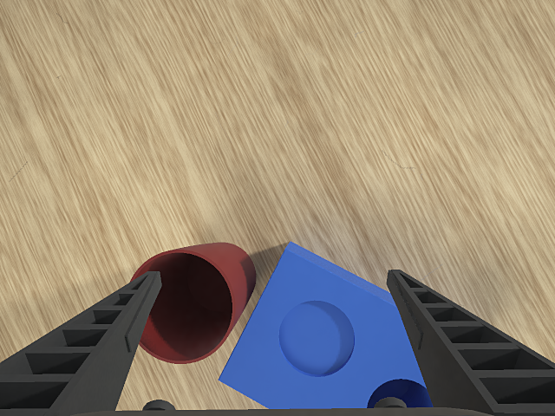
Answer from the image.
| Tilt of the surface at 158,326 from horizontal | 89° |
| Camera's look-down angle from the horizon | 85° |
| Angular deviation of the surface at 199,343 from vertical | 1° |
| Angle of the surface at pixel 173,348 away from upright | 1° |
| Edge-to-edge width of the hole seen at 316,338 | 4 centimetres |
